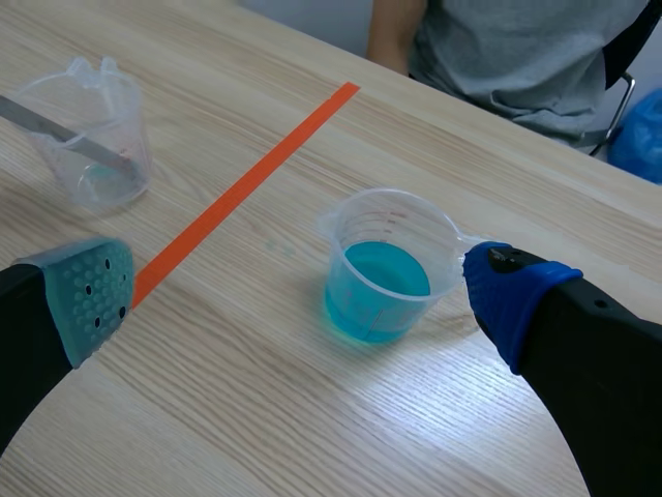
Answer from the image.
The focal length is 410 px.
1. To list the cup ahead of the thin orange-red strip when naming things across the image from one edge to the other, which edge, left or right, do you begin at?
Right.
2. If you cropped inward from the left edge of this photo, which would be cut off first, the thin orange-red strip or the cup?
The thin orange-red strip.
